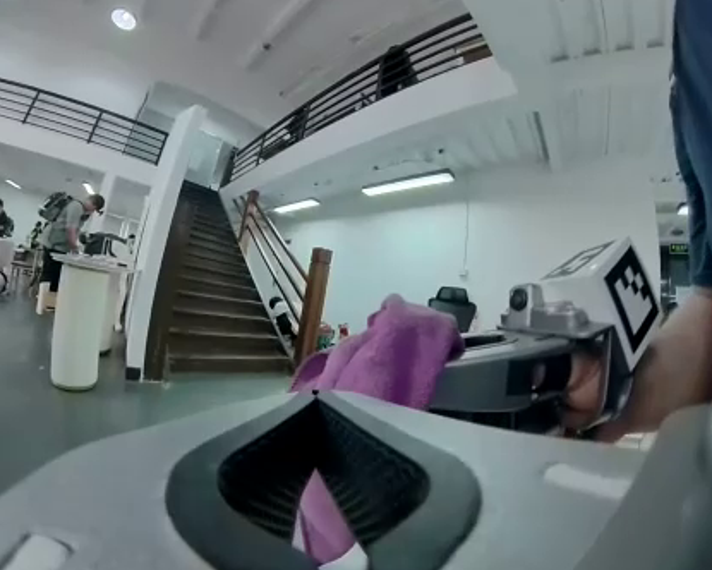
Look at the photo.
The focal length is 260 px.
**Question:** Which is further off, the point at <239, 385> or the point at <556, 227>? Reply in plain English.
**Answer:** Depth comparison of the point at <239, 385> and the point at <556, 227>: the farther is the point at <556, 227>.

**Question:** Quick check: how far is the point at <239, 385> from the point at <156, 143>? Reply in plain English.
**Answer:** The actual distance between the point at <239, 385> and the point at <156, 143> is close to 5.65 m.

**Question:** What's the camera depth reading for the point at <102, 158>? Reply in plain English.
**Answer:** The depth of the point at <102, 158> is 3.24 m.

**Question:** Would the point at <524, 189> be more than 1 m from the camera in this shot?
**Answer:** yes

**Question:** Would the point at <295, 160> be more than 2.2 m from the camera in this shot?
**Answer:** yes

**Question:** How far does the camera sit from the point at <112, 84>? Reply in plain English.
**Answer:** The image puts the point at <112, 84> at a depth of 3.14 m.

